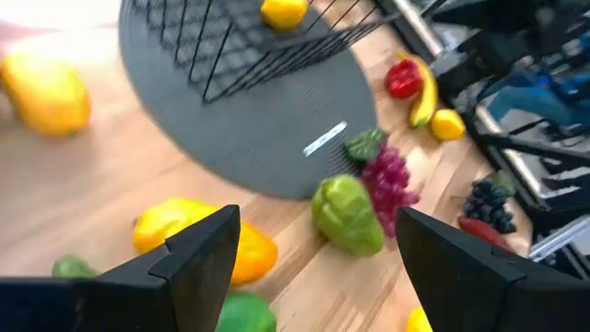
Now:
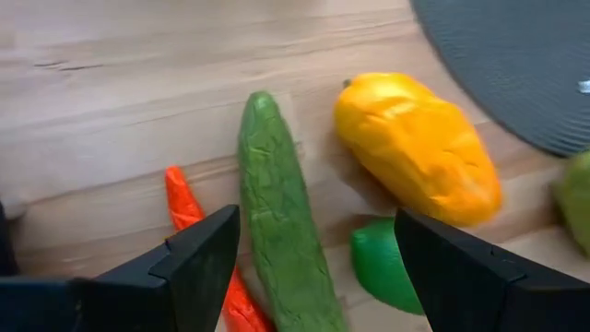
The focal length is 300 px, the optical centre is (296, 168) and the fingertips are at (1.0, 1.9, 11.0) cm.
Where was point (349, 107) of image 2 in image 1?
[141, 239]
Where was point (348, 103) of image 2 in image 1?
[139, 237]
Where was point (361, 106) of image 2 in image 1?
[149, 235]
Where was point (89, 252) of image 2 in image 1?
out of view
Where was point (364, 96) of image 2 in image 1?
[149, 227]
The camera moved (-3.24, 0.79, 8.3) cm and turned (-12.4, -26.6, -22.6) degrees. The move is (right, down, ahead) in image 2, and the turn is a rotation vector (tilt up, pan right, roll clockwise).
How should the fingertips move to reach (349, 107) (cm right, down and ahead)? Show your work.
Same point in image 1: (141, 239)
Lens distortion: small
Corrected for the turn = (141, 239) rotated by (12.4, 26.6, 22.6) degrees = (289, 138)
Disparity in x = 289 - 349 = -60 px
Pixels from centre = 289 - 296 = -7 px
Depth = (focal length * move right - pixels from centre * move ahead) / disparity = (300 * (-3.24) - (-7) * 8.3) / (-60) = (-972 - (-58.1)) / (-60) = -913.9 / (-60) = 15.2 cm
Right of the camera = (x - centre x) * depth / focal length = (349 - 296) * 15.2 / 300 = 2.7 cm
Down from the camera = (y - centre y) * depth / focal length = (107 - 168) * 15.2 / 300 = -3.1 cm
Offset = (right, down, depth) - fingertips = (2.7, -3.1, 15.2) - (1.0, 1.9, 11.0) = (1.7, -5.0, 4.2) cm
Between the fingers? no
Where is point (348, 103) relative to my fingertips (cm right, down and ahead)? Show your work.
Same point in image 1: (139, 237)
Lens distortion: small
Corrected for the turn = (139, 237) rotated by (12.4, 26.6, 22.6) degrees = (288, 136)
Disparity in x = 288 - 348 = -60 px
Pixels from centre = 288 - 296 = -8 px
Depth = (focal length * move right - pixels from centre * move ahead) / disparity = (300 * (-3.24) - (-8) * 8.3) / (-60) = (-972 - (-66.4)) / (-60) = -905.6 / (-60) = 15.1 cm
Right of the camera = (x - centre x) * depth / focal length = (348 - 296) * 15.1 / 300 = 2.6 cm
Down from the camera = (y - centre y) * depth / focal length = (103 - 168) * 15.1 / 300 = -3.3 cm
Offset = (right, down, depth) - fingertips = (2.6, -3.3, 15.1) - (1.0, 1.9, 11.0) = (1.6, -5.2, 4.1) cm
Between the fingers? no
